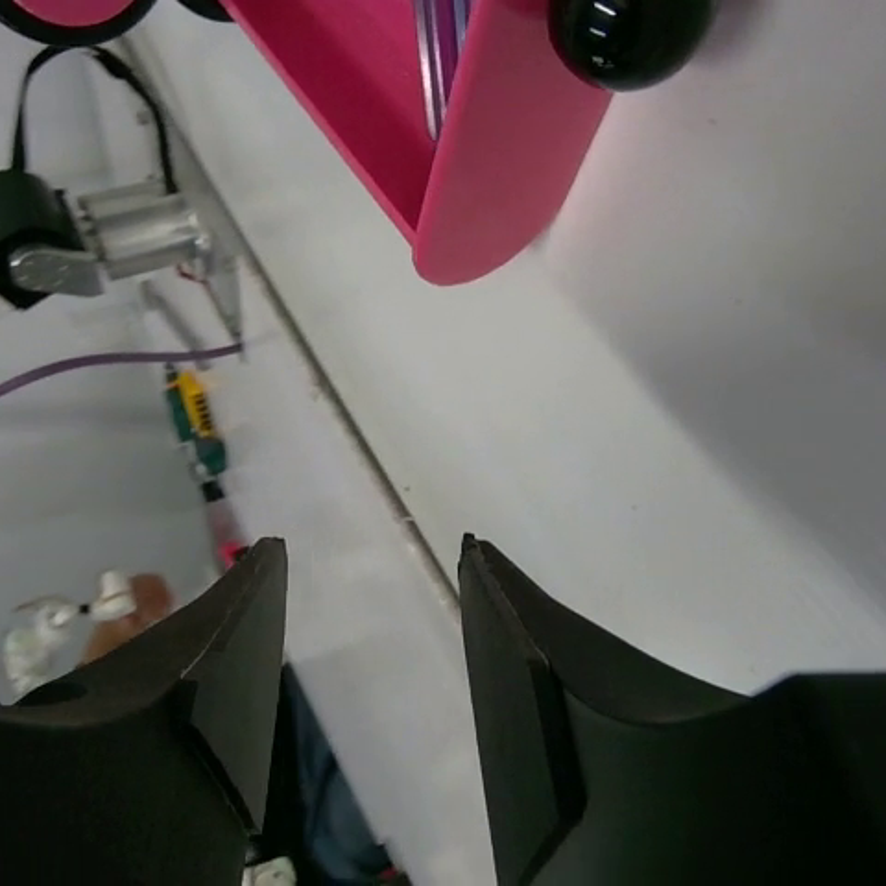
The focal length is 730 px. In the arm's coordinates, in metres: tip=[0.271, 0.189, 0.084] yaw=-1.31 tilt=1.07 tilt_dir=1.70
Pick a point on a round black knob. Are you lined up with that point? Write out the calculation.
Round black knob: pixel (621, 45)
Spot straight below the gripper: (710, 408)
Error right in the picture ≈ -0.023 m
Error up in the picture ≈ 0.083 m
Picture right, in the arm's axes = (cos(yaw), sin(yaw)) = (cos(-1.31), sin(-1.31)) = (0.258, -0.966)
Picture up, in the arm's axes = (-sin(yaw), cos(yaw)) = (0.966, 0.258)
Move = error right × picture right + error up × picture up = -0.023 × (0.258, -0.966) + 0.083 × (0.966, 0.258) = (0.074, 0.044) m
New position = tip + move = (0.271, 0.189) + (0.074, 0.044) = (0.345, 0.233) m
Length of the move = √(0.074² + 0.044²) = 0.086 m
Lined up (within 0.02 m)? 0.086 ≥ 0.02, so no
